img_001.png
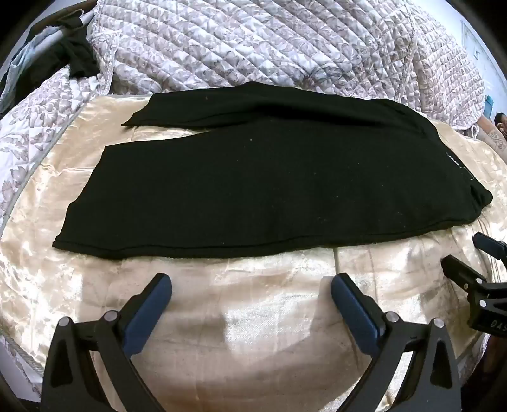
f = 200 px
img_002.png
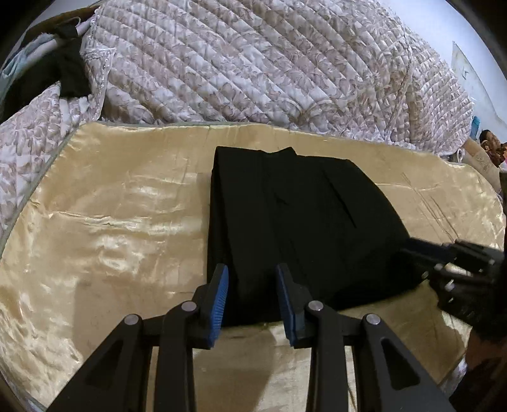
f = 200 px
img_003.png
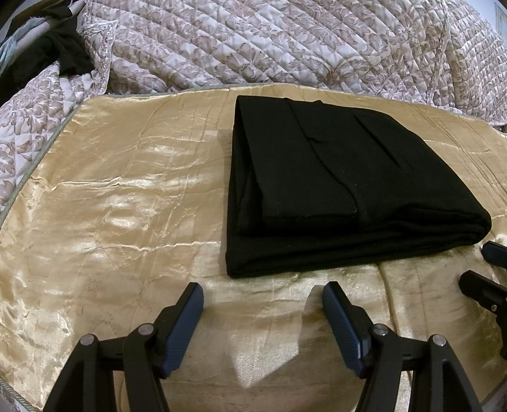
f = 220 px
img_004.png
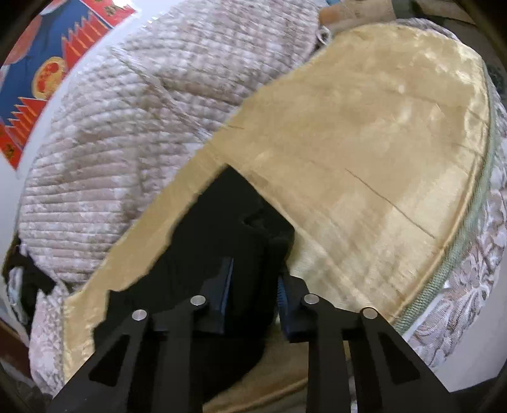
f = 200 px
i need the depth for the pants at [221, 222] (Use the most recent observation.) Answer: 6.7 inches
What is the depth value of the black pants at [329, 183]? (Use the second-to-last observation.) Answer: 4.9 inches
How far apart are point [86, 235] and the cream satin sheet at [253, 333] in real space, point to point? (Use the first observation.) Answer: 6.0 inches
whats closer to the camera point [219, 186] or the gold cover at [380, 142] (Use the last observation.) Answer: The gold cover at [380, 142]
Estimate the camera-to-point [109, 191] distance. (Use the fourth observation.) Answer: 17.1 inches
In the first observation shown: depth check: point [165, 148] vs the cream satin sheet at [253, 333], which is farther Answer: Point [165, 148]
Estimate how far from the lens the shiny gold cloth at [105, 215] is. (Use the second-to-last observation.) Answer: 6.3 inches
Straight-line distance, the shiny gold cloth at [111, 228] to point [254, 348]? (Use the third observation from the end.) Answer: 7.0 inches
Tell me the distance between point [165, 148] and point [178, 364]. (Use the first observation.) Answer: 8.0 inches
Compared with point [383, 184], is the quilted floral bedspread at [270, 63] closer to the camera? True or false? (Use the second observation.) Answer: False
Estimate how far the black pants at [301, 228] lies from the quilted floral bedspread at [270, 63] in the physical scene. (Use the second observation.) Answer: 14.7 inches
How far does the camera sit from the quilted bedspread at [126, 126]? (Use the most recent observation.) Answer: 14.7 inches
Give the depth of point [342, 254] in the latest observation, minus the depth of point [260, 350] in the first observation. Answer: 1.0 inches
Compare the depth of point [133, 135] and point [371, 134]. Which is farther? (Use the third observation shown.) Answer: Point [133, 135]
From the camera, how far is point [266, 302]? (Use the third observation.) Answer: 4.3 inches
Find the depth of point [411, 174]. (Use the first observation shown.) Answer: 6.4 inches
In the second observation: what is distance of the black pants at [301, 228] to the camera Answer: 6.3 inches
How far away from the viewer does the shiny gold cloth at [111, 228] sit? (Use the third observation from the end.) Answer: 6.7 inches
